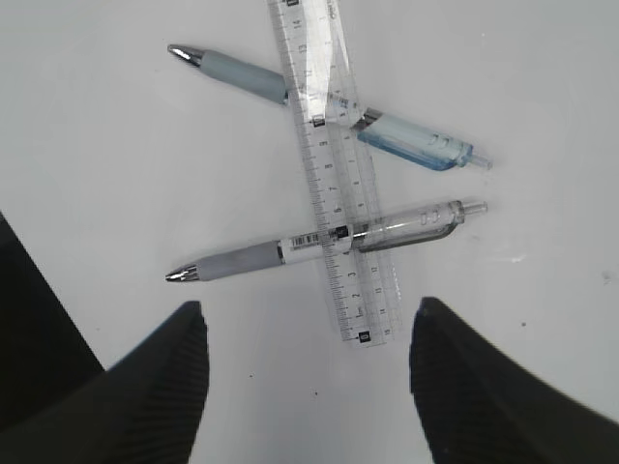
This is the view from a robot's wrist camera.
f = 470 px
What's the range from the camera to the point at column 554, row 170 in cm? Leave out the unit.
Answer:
21.8
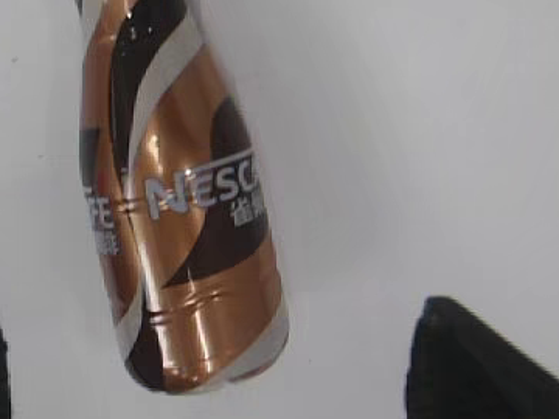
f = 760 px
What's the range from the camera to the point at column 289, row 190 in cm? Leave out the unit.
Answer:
28.5
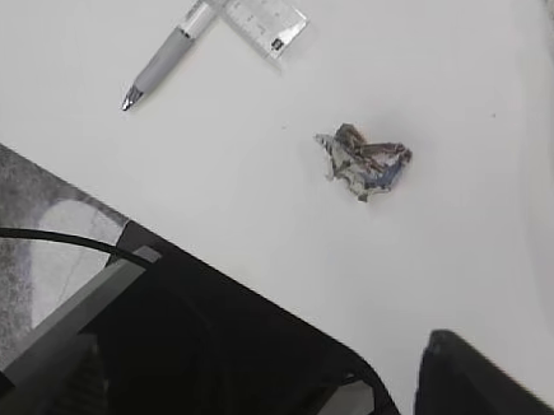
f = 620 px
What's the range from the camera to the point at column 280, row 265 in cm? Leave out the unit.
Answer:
33.4
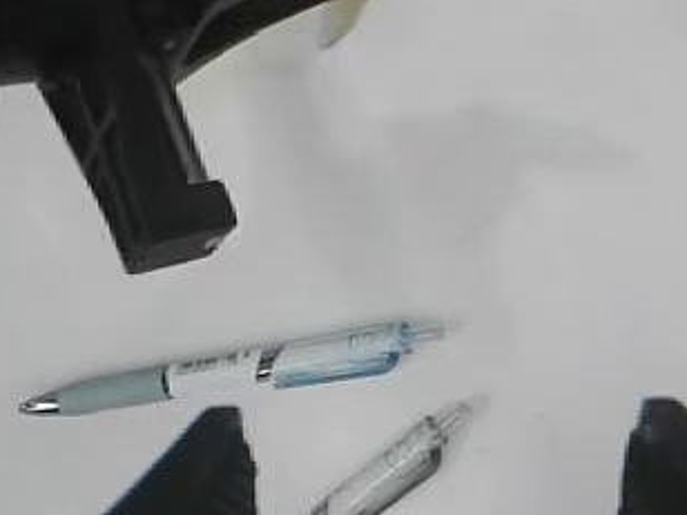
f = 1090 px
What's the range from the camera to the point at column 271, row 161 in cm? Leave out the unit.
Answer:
39.4
